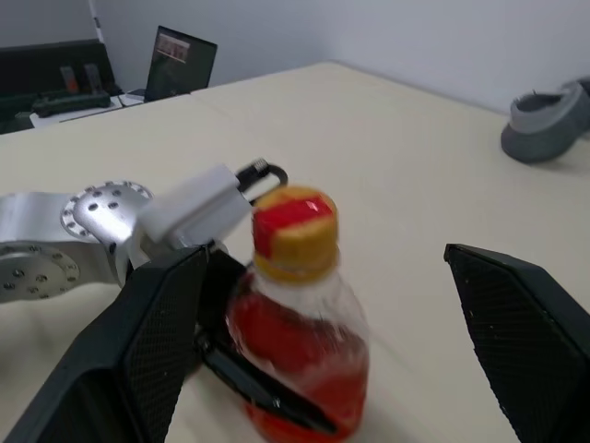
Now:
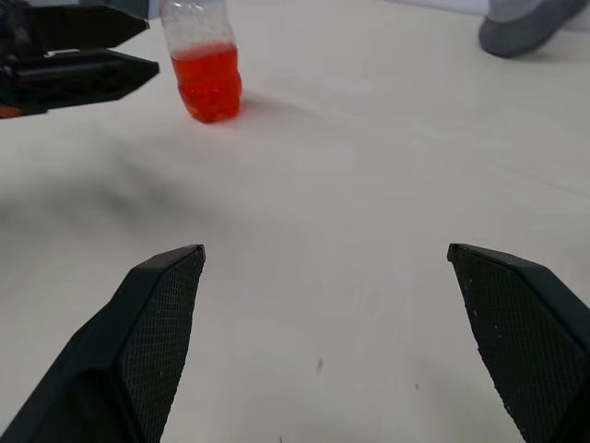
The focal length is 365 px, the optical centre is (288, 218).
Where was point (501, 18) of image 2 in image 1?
[522, 130]
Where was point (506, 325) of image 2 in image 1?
on the gripper
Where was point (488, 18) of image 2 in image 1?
[509, 126]
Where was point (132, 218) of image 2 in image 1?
hidden
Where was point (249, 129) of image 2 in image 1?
hidden
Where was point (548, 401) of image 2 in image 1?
on the gripper
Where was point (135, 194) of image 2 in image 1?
hidden
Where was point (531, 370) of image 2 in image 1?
on the gripper
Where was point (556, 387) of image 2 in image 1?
on the gripper
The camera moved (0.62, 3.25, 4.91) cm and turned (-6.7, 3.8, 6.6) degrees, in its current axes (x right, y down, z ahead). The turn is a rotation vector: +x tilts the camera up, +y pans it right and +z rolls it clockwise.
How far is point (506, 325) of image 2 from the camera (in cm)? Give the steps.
Match in image 1: it moves with the camera, so can't triangulate
Depth ≈ 7.5 cm
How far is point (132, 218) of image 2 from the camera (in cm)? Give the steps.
Match in image 1: hidden, so can't triangulate
Depth ≈ 28.2 cm
